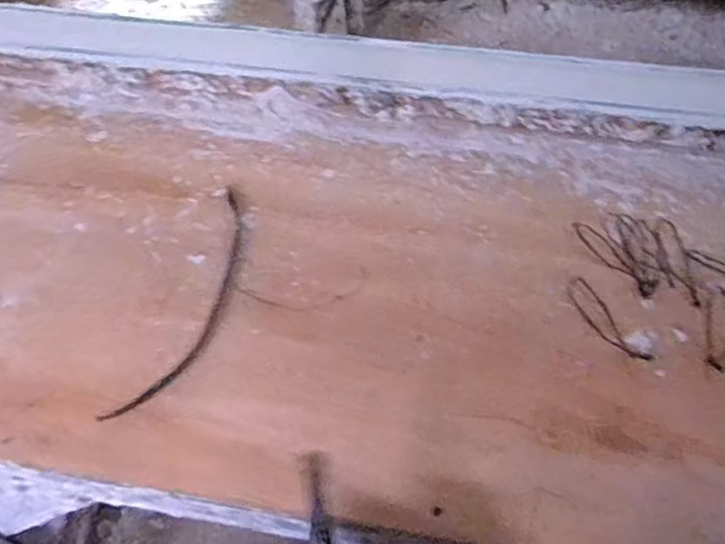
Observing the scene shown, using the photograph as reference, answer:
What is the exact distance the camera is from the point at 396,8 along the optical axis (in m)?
2.55

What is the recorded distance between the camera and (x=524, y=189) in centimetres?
68.9

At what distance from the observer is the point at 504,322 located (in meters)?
0.58

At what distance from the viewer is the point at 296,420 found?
20.89 inches

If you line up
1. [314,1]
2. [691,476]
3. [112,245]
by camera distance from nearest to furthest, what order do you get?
[691,476] → [112,245] → [314,1]

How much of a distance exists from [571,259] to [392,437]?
0.27 metres

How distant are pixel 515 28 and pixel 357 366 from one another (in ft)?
7.49

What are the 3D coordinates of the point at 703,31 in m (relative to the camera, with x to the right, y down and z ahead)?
(1.349, -0.952, 2.304)

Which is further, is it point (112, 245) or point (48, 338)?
point (112, 245)

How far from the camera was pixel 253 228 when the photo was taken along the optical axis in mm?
665

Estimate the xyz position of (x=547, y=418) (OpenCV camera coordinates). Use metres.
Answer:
(0.159, 0.125, 0.518)

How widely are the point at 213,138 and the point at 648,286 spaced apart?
20.77 inches

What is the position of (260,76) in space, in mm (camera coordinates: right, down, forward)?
(-129, -250, 787)

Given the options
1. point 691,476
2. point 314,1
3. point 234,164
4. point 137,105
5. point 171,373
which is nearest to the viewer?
point 691,476

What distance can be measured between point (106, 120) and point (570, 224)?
58.4cm

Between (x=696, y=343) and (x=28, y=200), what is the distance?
717mm

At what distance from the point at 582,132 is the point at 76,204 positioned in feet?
1.95

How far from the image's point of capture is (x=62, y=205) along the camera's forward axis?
0.70 metres

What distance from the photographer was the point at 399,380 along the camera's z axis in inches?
21.61

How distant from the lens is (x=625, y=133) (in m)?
0.72

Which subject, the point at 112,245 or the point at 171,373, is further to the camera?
the point at 112,245

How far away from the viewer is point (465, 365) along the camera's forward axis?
554 millimetres

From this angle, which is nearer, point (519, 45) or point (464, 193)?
point (464, 193)
